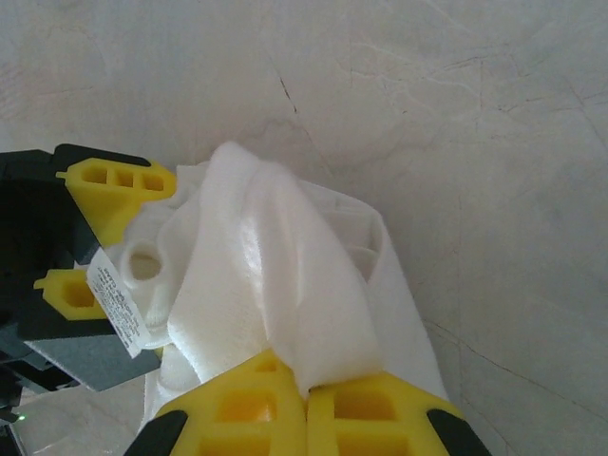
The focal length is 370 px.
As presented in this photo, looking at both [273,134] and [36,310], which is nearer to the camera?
[36,310]

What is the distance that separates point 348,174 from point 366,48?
4.5 cm

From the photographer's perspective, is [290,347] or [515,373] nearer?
[290,347]

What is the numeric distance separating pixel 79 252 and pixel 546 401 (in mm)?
196

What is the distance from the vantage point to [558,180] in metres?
0.101

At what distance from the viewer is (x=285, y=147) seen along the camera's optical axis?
157mm

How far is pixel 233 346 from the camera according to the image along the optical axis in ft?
0.314

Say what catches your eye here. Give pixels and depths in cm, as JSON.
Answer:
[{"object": "sewn-in label", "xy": [114, 301], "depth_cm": 12.1}]

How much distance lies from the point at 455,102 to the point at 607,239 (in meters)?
0.056

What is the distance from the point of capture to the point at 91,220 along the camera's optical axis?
165 millimetres

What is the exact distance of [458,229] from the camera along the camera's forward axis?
0.117 meters

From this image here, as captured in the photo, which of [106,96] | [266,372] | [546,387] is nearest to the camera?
[266,372]

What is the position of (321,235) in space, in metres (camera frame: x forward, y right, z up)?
(0.086, 0.005, -0.001)

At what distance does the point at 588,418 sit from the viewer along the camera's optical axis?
100mm

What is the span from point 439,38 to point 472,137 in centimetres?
3.4

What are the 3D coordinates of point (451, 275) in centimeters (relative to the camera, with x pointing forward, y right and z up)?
(12.0, 4.9, -1.5)

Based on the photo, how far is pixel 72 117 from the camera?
28.1 centimetres

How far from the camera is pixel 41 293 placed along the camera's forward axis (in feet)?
0.405
